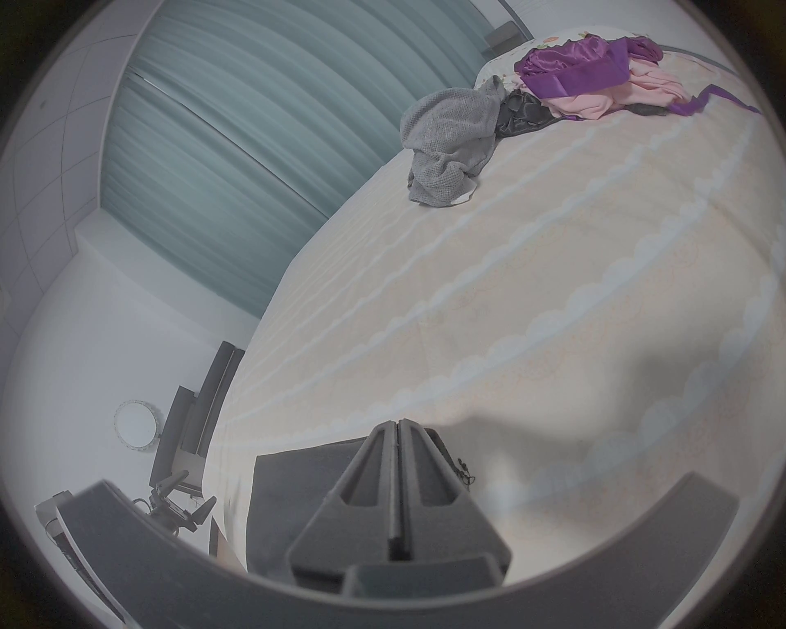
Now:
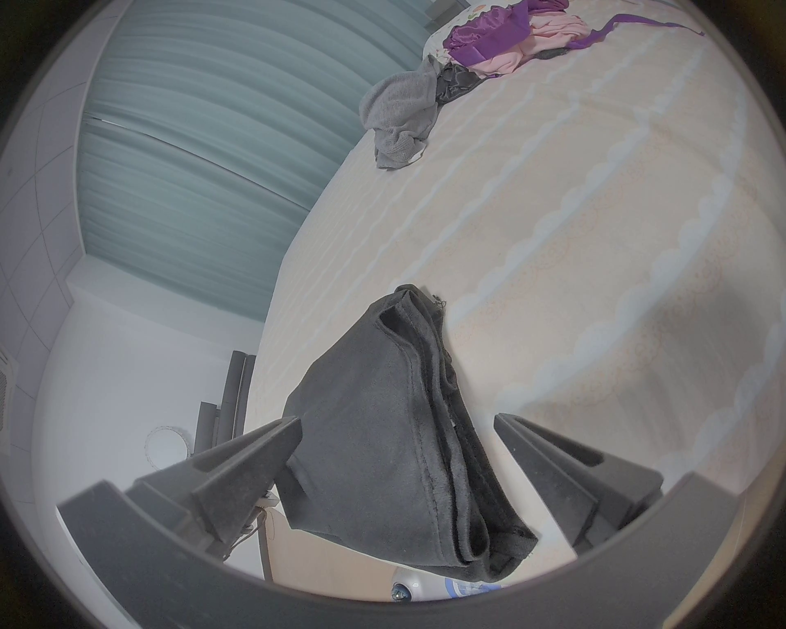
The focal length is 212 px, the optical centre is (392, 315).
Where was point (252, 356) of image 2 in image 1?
[240, 352]
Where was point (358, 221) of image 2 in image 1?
[373, 261]
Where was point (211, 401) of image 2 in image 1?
[189, 388]
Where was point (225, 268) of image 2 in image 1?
[231, 257]
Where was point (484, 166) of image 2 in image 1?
[574, 254]
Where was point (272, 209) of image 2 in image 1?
[290, 208]
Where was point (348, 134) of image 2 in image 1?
[382, 150]
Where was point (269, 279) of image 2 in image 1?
[274, 278]
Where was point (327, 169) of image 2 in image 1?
[353, 180]
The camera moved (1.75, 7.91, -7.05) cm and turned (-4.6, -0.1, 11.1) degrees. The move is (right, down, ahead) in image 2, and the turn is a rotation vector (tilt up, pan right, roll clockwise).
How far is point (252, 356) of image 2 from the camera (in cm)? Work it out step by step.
Same point in image 1: (240, 352)
Lens distortion: too large to triangulate
Depth by eye ≈ 214.3 cm
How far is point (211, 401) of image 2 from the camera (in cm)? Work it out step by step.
Same point in image 1: (189, 388)
Lens distortion: too large to triangulate
Depth by eye ≈ 166.2 cm
